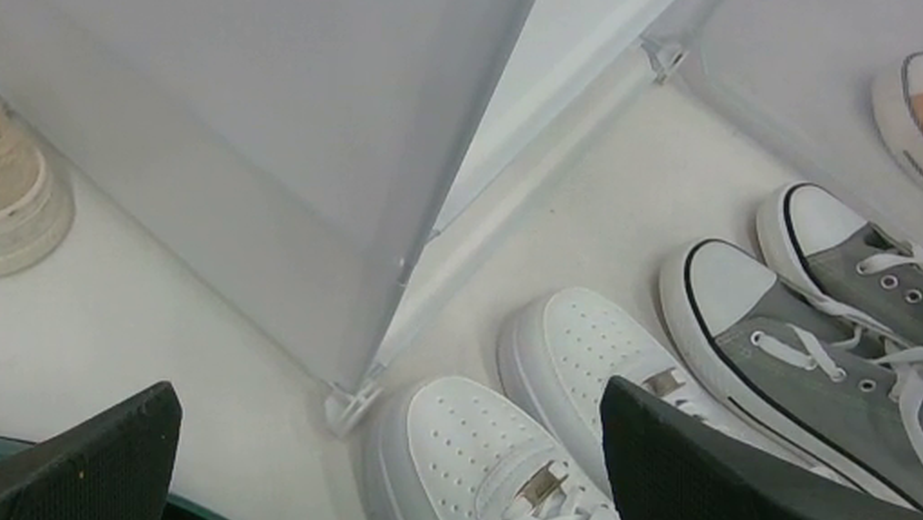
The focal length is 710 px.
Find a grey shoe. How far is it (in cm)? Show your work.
Pixel: (865, 403)
Edge pixels: (787, 439), (854, 312)
Size in the image = sqrt((854 - 787)**2 + (439 - 312)**2) = 144 px
Actual size ~ 8.5 cm
Depth = focal length * actual size / size in the image = 710 * 8.5 / 144 = 41.9 cm
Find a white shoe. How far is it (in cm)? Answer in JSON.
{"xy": [572, 339], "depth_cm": 38.8}
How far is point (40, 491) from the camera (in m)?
0.09
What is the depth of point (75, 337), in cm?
38.9
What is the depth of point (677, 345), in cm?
45.5
